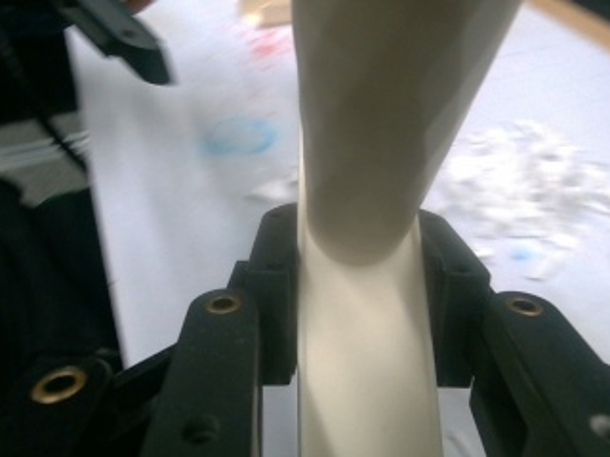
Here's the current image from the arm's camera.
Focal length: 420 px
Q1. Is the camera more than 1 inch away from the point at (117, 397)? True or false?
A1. true

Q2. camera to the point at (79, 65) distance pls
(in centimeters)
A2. It's roughly 36.9 centimeters from the lens.

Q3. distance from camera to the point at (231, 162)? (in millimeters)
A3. Depth: 294 millimeters.

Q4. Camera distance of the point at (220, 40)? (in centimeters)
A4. Somewhere near 40.3 centimeters.

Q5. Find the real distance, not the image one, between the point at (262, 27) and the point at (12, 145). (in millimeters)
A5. Around 1189 millimeters, point to point.

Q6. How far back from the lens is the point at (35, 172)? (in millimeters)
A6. 1200 millimeters from the camera.

